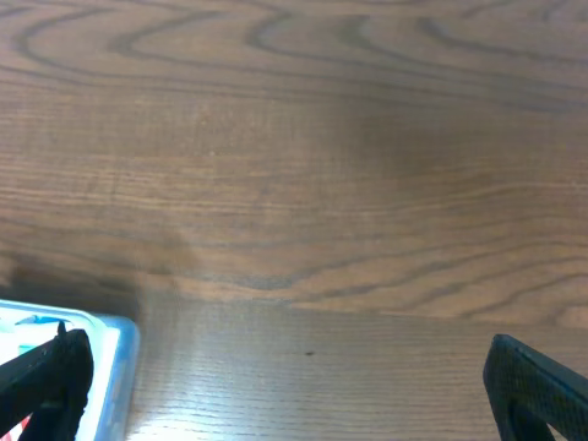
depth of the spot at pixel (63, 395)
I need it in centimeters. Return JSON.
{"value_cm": 8.4}
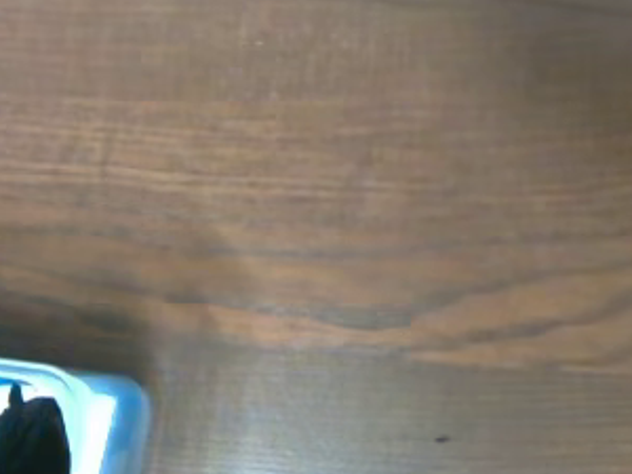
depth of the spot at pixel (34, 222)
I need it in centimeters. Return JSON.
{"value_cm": 38.3}
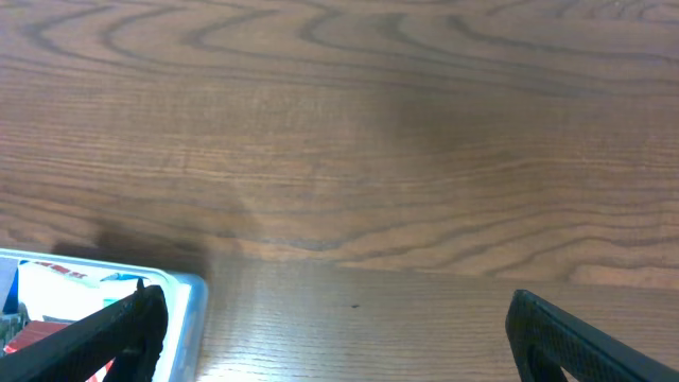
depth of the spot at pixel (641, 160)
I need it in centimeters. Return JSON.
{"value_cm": 33.9}
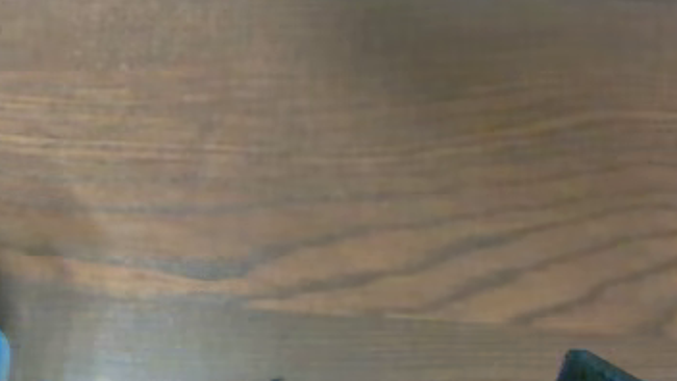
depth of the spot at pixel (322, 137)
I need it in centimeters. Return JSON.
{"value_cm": 35.3}
